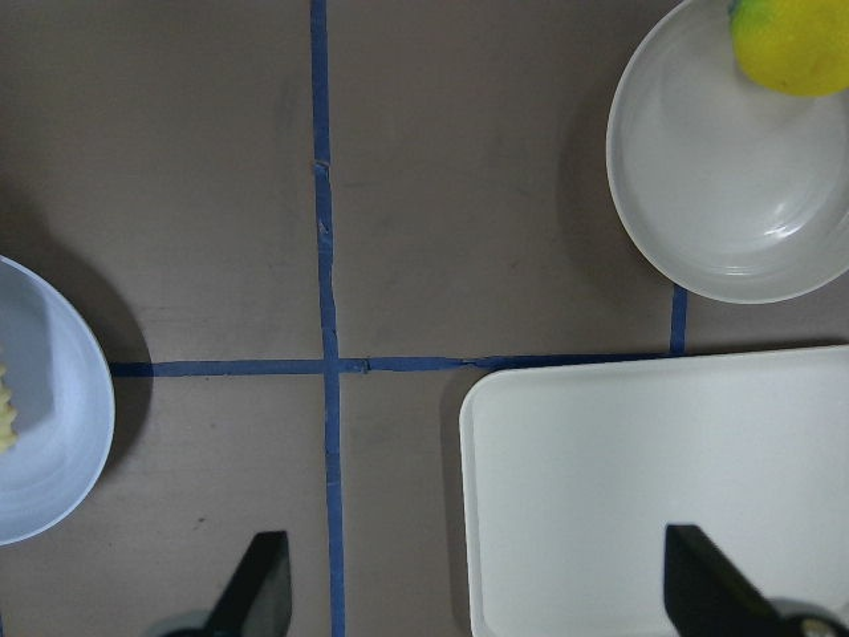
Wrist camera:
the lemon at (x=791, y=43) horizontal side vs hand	right
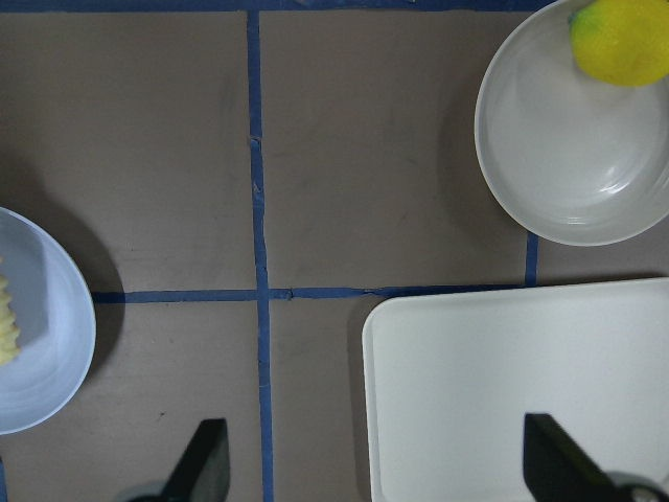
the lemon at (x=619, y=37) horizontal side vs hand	right
